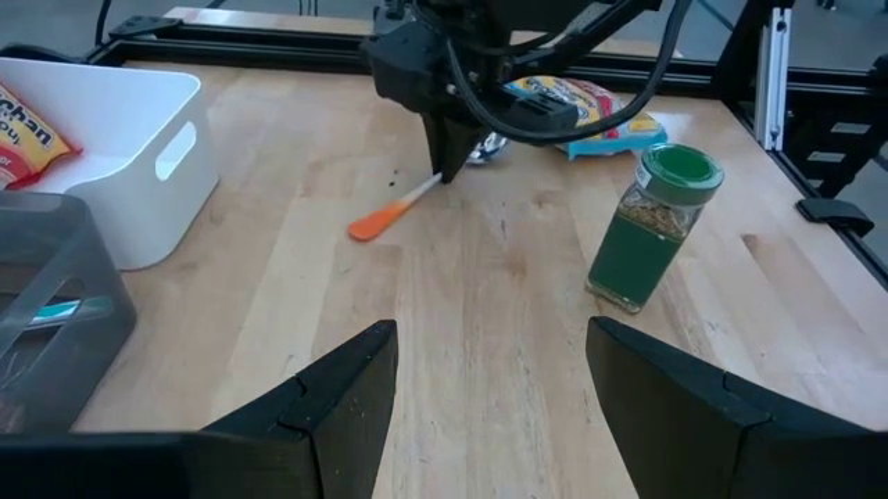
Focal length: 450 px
What is the distance between the camera and the spice jar? The depth is 9.8 inches.
I'm curious how long the spice jar is. It measures roughly 4.3 inches.
What gripper opening do I need for the spice jar? Close to 1.6 inches.
